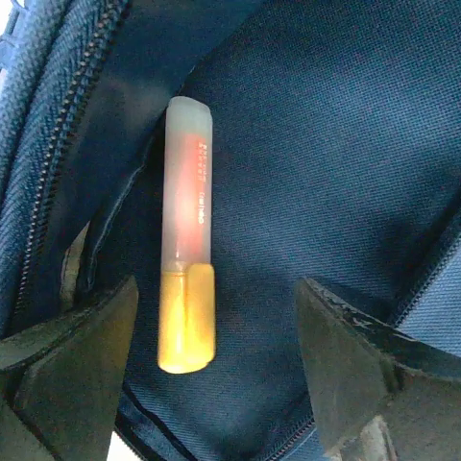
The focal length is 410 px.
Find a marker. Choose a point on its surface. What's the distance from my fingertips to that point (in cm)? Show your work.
Where the fingertips would meet: at (209, 287), depth: about 14.9 cm
Marker: at (187, 231), depth: about 15.7 cm
Ahead = object depth - fingertip depth = 15.7 - 14.9 = 0.8 cm
Right of the fingertips: about -0.8 cm
Down from the fingertips: about -2.0 cm
Straight-line distance = sqrt(ahead^2 + right^2 + down^2) = sqrt(0.8^2 + (-0.8)^2 + (-2.0)^2) = 2.3 cm
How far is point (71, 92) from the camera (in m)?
0.085
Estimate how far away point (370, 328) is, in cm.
9.4
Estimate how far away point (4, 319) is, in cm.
9.8
